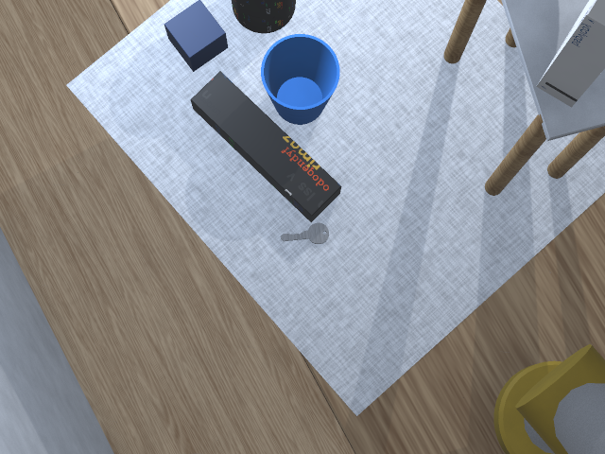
The camera sees the block at pixel (196,35) at a depth of 1.20 metres.
In terms of distance to the camera, between pixel (216,263) and the box at pixel (266,147) the larger belongs to pixel (216,263).
Pixel (59,292) and the block at pixel (196,35) sit about 0.84 metres from each other.
The distance from the camera to the key at pixel (310,235) is 1.21 metres.
The camera sees the cup at pixel (300,77) at a depth of 1.24 metres.
Looking through the camera, pixel (573,150) is about 1.12 metres away.
